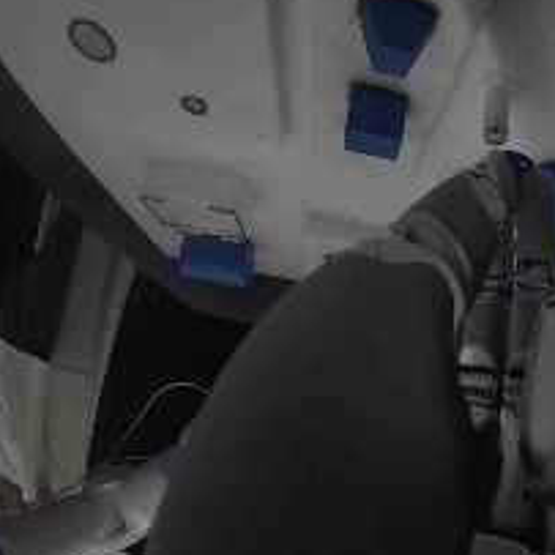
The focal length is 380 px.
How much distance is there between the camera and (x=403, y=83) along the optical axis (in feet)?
0.415

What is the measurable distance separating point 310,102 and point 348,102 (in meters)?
0.025

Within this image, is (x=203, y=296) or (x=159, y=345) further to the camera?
(x=159, y=345)

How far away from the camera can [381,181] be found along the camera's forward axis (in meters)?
0.203

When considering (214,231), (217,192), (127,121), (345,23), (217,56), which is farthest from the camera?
(214,231)

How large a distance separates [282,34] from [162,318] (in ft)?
4.880

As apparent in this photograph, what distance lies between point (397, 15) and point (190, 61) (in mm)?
87

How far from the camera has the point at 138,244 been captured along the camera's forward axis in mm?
454

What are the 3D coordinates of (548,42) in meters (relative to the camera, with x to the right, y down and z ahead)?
(0.084, -0.068, 0.094)

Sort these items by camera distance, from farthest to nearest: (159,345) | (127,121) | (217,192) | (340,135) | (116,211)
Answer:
(159,345) > (116,211) > (217,192) > (127,121) > (340,135)

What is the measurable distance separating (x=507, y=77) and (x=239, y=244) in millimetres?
242

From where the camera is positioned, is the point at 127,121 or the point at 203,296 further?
the point at 203,296

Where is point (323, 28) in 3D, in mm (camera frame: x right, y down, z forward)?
(11, -67, 117)

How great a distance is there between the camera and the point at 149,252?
47.7 cm

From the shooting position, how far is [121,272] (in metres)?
1.691

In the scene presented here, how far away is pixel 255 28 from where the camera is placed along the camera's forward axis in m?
0.125

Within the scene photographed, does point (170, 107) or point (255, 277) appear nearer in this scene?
point (170, 107)

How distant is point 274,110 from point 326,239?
11.0 cm

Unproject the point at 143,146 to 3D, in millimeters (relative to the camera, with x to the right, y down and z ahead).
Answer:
(-85, -63, 230)

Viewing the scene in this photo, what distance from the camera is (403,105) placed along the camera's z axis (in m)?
0.130

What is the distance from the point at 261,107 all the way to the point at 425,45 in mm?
77

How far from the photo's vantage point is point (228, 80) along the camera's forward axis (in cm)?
15.3

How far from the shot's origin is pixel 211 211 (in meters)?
0.244
